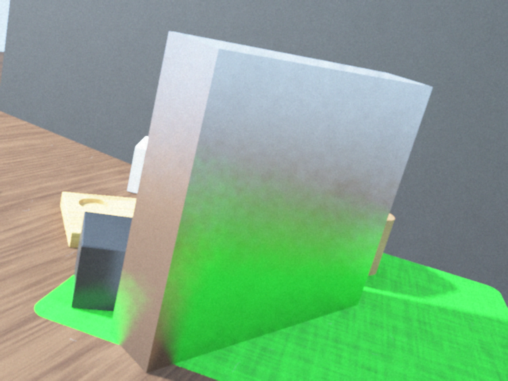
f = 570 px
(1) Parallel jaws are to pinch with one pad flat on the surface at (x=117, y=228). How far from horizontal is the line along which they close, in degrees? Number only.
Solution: 90
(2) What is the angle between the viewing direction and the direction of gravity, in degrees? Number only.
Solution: 73
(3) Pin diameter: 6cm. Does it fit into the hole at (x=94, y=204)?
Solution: No.
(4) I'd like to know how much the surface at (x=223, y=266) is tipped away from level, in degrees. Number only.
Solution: 90
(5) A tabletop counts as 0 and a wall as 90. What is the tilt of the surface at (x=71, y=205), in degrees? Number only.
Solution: 0
